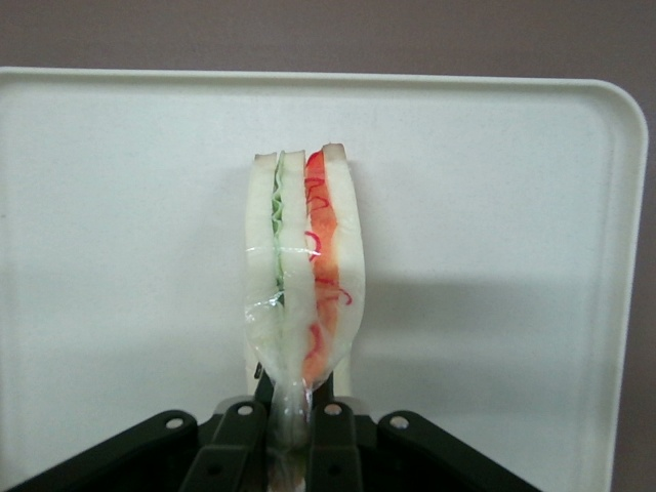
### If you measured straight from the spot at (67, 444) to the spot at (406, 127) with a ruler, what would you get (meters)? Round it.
0.28

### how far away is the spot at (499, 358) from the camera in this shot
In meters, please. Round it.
0.24

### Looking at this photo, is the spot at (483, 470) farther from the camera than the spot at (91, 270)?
no

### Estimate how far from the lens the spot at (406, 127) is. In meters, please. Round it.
0.22

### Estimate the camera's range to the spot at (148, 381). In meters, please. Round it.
0.24

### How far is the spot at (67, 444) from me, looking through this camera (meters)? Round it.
0.25

